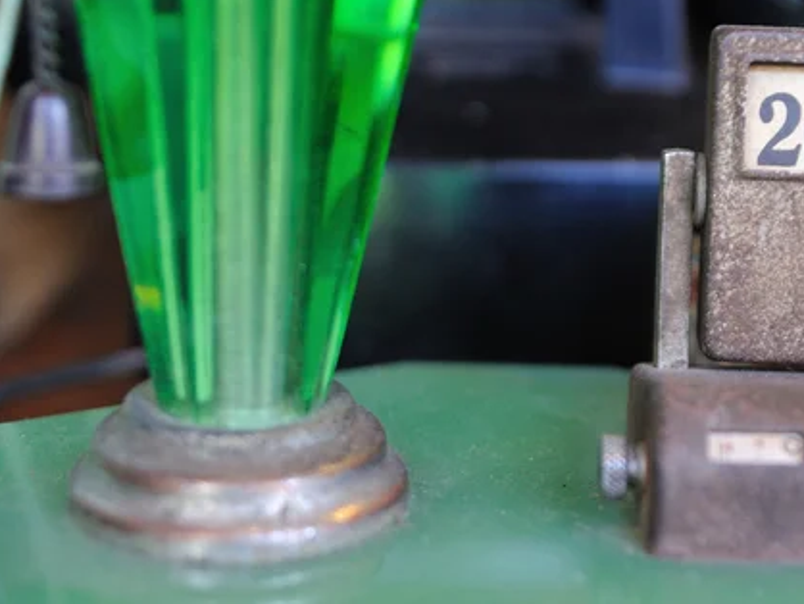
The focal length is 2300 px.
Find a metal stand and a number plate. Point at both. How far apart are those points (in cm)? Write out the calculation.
Metal stand: at (241, 483), depth ≈ 41.1 cm
Number plate: at (799, 197), depth ≈ 42.4 cm
Gap across the image ≈ 11.3 cm
Depth gap = 42.4 - 41.1 = 1.3 cm
Distance = √(gap across the image² + depth gap²) = √(11.3² + 1.3²) = 11.4 cm
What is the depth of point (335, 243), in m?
0.42
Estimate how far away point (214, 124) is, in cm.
40.2
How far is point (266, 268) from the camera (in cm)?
41.2
